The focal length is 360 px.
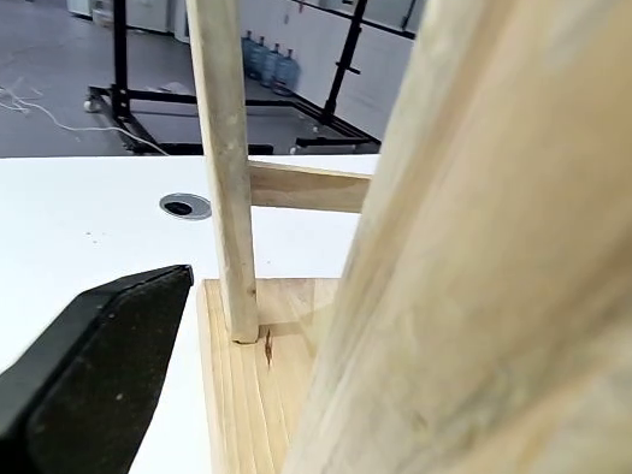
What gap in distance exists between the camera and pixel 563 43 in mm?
32

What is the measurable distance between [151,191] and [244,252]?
292mm

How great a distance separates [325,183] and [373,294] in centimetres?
14.7

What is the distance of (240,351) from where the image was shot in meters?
0.253

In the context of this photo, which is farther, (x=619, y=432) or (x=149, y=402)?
(x=149, y=402)

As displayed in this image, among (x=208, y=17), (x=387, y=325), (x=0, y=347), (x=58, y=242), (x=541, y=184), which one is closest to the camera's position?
(x=541, y=184)

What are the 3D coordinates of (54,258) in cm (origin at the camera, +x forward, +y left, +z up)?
(30.6, 21.5, -1.8)

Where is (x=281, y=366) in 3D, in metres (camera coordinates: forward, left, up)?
(0.240, 0.023, -0.086)

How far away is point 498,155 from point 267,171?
0.155 metres

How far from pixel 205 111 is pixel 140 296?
8.5 centimetres

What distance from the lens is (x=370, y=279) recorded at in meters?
0.057

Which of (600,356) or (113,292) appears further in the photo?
(113,292)

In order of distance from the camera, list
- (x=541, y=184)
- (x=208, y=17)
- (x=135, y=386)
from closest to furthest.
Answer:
(x=541, y=184) < (x=135, y=386) < (x=208, y=17)

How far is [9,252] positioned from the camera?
29.8 centimetres

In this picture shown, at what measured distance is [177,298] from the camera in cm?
9.2

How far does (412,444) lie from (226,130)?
0.126 metres

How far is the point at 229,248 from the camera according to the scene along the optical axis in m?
0.177

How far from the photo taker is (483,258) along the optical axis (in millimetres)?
38

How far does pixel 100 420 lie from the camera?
6.5cm

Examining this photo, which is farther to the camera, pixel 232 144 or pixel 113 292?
pixel 232 144

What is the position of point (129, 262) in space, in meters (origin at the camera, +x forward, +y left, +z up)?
(0.324, 0.164, -0.023)

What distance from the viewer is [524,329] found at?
0.122 feet
